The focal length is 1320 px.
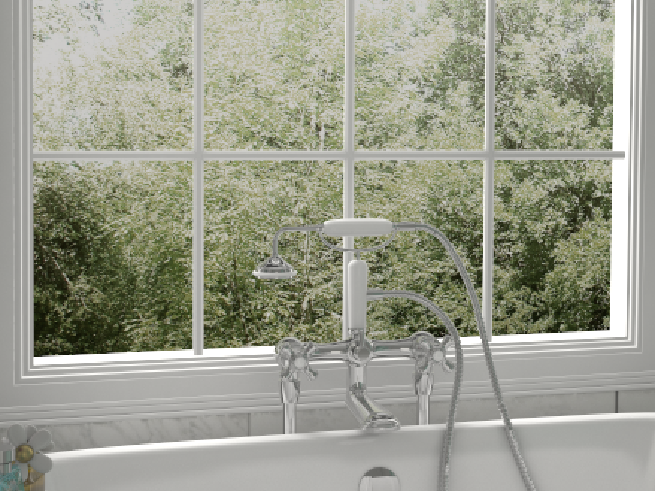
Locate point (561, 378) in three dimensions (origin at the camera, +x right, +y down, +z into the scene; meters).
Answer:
(0.63, 0.36, 3.54)

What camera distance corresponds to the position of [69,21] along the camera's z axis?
26.7 ft

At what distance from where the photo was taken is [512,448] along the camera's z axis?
3.20 metres

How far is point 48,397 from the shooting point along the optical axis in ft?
10.7

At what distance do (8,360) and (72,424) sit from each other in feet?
0.71

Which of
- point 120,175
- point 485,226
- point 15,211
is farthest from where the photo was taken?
point 120,175

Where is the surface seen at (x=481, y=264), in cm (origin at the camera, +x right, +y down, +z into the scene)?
(103, 13, 885)

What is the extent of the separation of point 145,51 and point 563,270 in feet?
10.3

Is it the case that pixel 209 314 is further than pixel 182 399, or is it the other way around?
pixel 209 314

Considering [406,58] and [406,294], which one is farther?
[406,58]

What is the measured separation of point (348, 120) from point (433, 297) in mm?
5519

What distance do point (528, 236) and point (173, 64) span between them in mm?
2626

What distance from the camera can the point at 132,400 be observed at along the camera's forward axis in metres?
3.30

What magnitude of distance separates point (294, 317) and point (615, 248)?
16.8 feet

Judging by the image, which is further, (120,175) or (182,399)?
(120,175)

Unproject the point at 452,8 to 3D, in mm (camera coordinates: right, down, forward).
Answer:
(825, -1566, 8625)

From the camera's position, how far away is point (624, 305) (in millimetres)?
3579

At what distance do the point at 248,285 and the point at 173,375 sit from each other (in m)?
5.22

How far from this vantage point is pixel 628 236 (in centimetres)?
355

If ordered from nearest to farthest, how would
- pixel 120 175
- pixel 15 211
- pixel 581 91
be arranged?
1. pixel 15 211
2. pixel 120 175
3. pixel 581 91

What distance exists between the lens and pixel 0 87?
3.15 m

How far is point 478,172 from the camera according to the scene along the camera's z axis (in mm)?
8781

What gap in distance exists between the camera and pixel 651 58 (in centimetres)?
350
